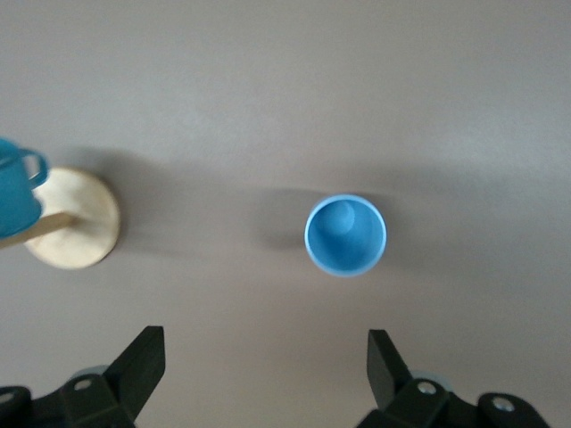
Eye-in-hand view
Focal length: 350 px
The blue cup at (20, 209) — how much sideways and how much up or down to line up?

left: 23.4 cm and up: 5.7 cm

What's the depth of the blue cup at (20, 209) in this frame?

around 31.2 cm

